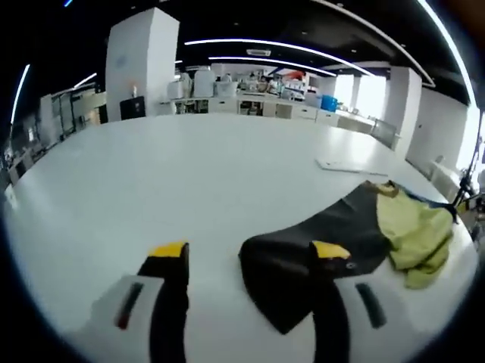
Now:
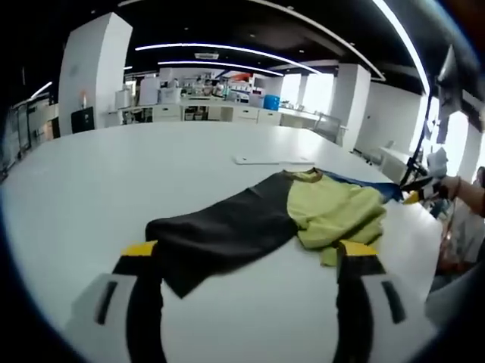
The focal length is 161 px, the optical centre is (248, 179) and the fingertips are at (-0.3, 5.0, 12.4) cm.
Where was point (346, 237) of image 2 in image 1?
[426, 260]
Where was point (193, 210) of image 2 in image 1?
[289, 222]
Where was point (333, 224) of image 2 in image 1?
[418, 246]
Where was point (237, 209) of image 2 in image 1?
[337, 224]
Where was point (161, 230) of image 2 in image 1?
[260, 247]
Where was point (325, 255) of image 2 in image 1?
[410, 277]
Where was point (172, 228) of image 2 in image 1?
[274, 245]
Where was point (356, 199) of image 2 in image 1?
[435, 220]
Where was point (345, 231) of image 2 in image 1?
[428, 253]
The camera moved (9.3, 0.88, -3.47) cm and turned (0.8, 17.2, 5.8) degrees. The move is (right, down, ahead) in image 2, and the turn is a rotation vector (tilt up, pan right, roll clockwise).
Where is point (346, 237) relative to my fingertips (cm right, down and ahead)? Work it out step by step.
In image 1: (426, 260)
Lens distortion: too large to triangulate
Estimated depth ≈ 21.3 cm
Right of the camera ≈ 16.0 cm
Down from the camera ≈ 9.6 cm
From the fingertips = (right, down, depth) - fingertips = (16.0, 9.6, 21.3) - (-0.3, 5.0, 12.4) = (16.3, 4.6, 8.9) cm
Would closing now pinch that exact spot? no
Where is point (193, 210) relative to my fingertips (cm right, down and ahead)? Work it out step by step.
In image 1: (289, 222)
Lens distortion: too large to triangulate
Estimated depth ≈ 26.4 cm
Right of the camera ≈ -9.5 cm
Down from the camera ≈ 5.5 cm
From the fingertips = (right, down, depth) - fingertips = (-9.5, 5.5, 26.4) - (-0.3, 5.0, 12.4) = (-9.2, 0.5, 14.0) cm
Would closing now pinch that exact spot? no
